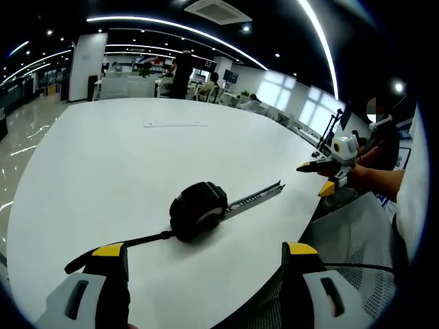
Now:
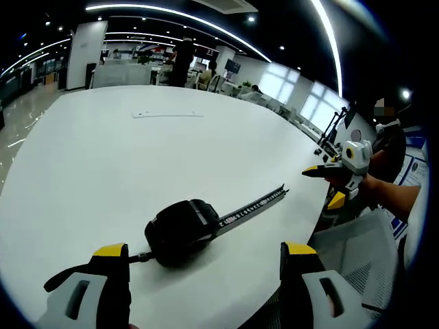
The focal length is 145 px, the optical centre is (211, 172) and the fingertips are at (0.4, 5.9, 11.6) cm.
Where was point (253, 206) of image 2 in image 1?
[254, 197]
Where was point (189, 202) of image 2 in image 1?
[205, 183]
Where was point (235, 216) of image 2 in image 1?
[239, 204]
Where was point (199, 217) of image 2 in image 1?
[213, 193]
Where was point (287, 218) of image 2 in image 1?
[284, 208]
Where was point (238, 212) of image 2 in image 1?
[241, 201]
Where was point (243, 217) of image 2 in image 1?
[245, 205]
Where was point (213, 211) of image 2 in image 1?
[223, 191]
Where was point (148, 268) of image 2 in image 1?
[169, 244]
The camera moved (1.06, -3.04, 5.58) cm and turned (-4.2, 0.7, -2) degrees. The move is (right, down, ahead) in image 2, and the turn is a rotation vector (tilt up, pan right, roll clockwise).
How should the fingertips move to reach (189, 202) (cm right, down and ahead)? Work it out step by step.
Match in image 1: (205, 183)
Lens distortion: small
With the camera's turn undone = (205, 183) rotated by (4.2, -0.7, 2) degrees = (203, 172)
Shift in y = 172 − 202 = -30 px
Pixels from centre = 172 − 172 = 0 px
Depth = (focal length × move down − pixels from centre × move ahead) ÷ shift = (145 × (-3.04) − 0 × 5.58) ÷ (-30) = (-440.8 − 0) ÷ (-30) = -440.8 ÷ (-30) = 14.7 cm
Right of the camera = (x − centre x) × depth ÷ focal length = (189 − 211) × 14.7 ÷ 145 = -2.2 cm
Down from the camera = (y − centre y) × depth ÷ focal length = (202 − 172) × 14.7 ÷ 145 = 3.0 cm
From the fingertips = (right, down, depth) − fingertips = (-2.2, 3.0, 14.7) − (0.4, 5.9, 11.6) = (-2.6, -2.9, 3.1) cm
Would closing now pinch that exact spot? no
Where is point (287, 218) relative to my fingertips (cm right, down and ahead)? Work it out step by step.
Match in image 1: (284, 208)
Lens distortion: too large to triangulate
Estimated depth ≈ 28.7 cm
Right of the camera ≈ 17.1 cm
Down from the camera ≈ 10.6 cm
From the fingertips = (right, down, depth) − fingertips = (17.1, 10.6, 28.7) − (0.4, 5.9, 11.6) = (16.7, 4.7, 17.1) cm
Would closing now pinch that exact spot? no
